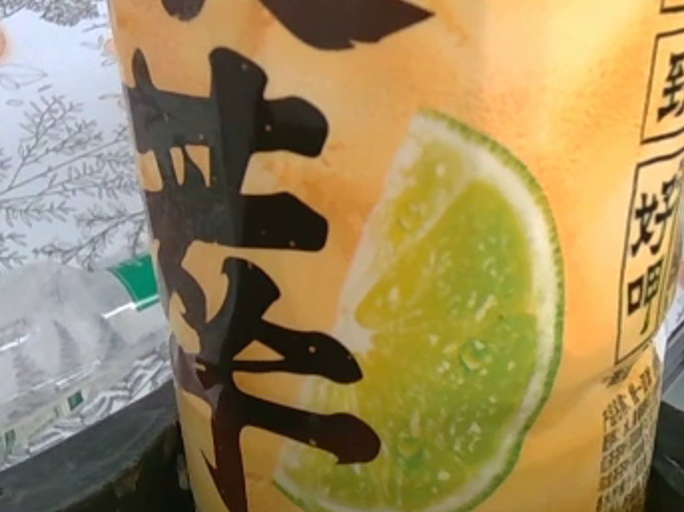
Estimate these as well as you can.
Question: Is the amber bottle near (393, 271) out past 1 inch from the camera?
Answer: Yes

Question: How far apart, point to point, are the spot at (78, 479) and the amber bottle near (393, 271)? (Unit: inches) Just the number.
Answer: 1.7

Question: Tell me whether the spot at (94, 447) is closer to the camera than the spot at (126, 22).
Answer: No

